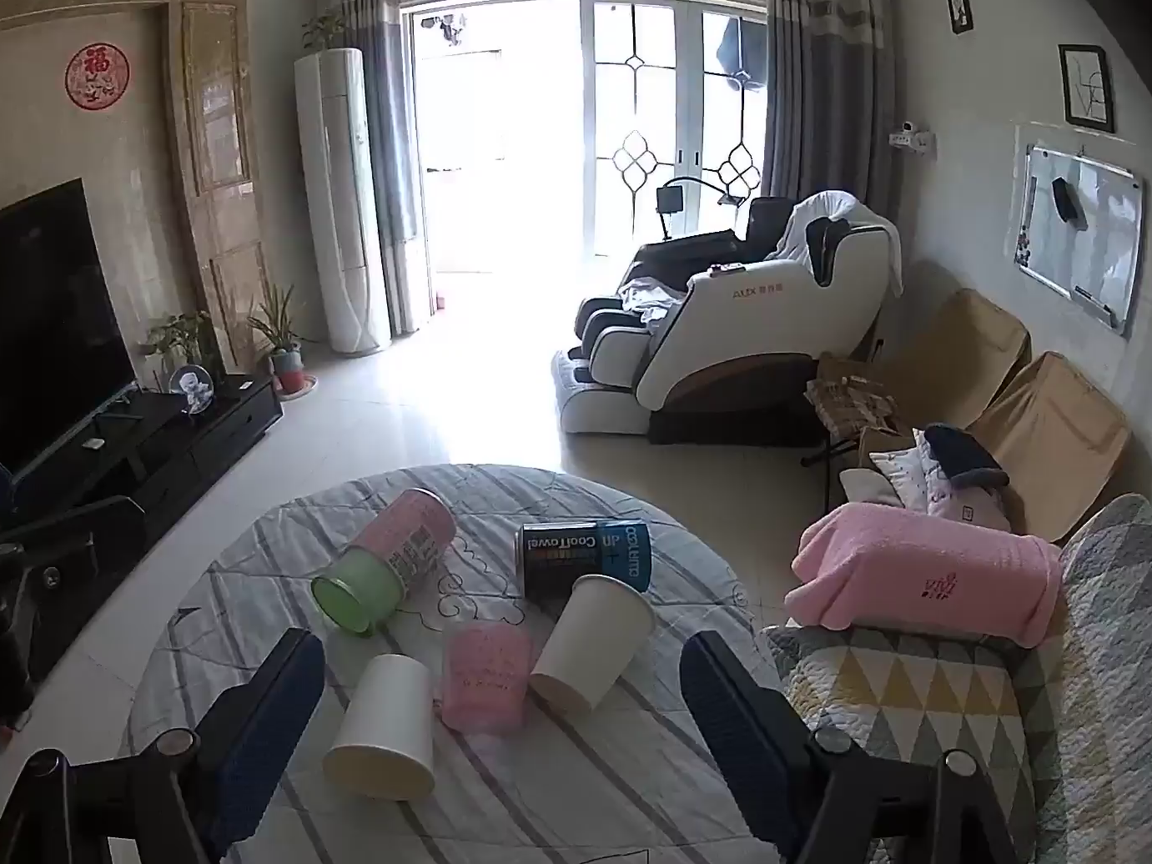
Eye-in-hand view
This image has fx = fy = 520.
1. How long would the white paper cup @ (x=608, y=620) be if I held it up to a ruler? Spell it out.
Ten centimetres
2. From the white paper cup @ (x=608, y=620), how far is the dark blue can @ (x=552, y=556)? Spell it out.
Eight centimetres
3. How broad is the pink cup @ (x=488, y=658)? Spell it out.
Six centimetres
